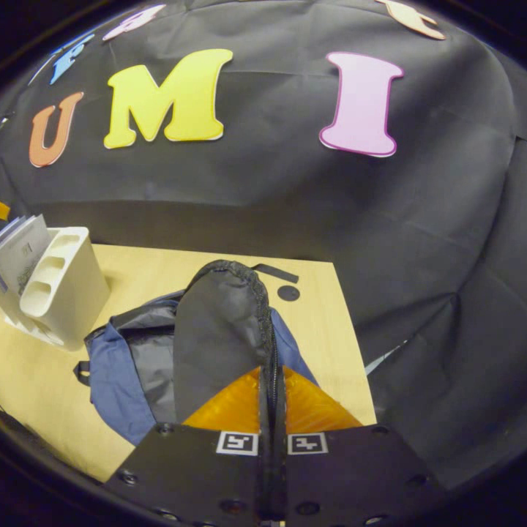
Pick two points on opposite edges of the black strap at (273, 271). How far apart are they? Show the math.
Physical span: about 12.7 cm
Edge pixels: (255, 265), (298, 280)
Span in the image = sqrt((298 - 255)^2 + (280 - 265)^2) = 46 px
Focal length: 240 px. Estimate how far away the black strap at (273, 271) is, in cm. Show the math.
Depth = focal length * physical span / span in the image = 240 * 12.7 / 46 = 66.3 cm
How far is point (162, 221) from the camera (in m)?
0.61
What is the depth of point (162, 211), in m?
0.58
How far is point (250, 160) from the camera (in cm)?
47.3
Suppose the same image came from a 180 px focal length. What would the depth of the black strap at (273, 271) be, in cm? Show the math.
Depth = focal length * physical span / span in the image = 180 * 12.7 / 46 = 49.7 cm
